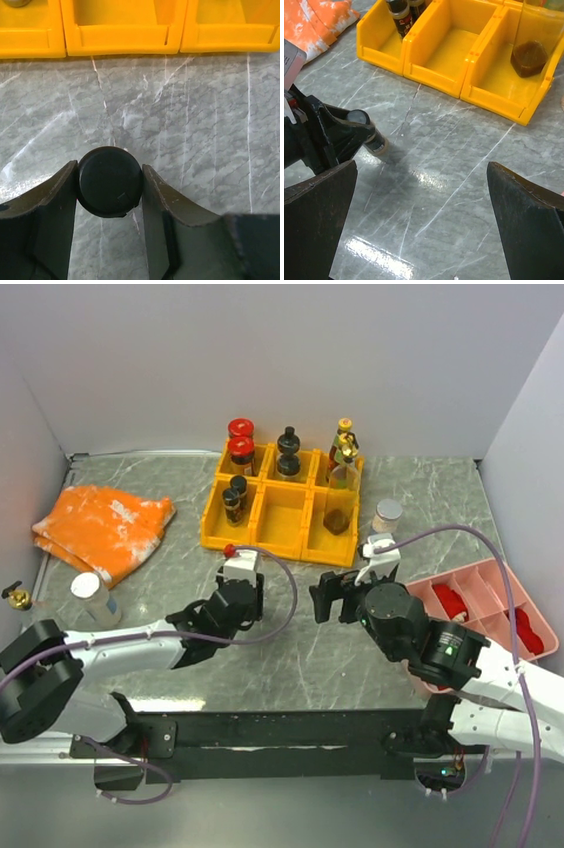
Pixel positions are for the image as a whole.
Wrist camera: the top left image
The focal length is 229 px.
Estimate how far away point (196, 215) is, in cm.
7.0
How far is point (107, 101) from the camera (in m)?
0.256
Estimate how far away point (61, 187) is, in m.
0.100
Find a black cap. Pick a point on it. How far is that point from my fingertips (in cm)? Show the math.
Where the fingertips would meet: at (112, 168), depth ~ 14.9 cm
Black cap: at (108, 182), depth ~ 12.7 cm
Ahead = object depth - fingertip depth = 12.7 - 14.9 = -2.2 cm
Right of the fingertips ~ -0.1 cm
Down from the fingertips ~ 0.5 cm
Straight-line distance = sqrt(ahead**2 + right**2 + down**2) = sqrt((-2.2)**2 + (-0.1)**2 + 0.5**2) = 2.3 cm
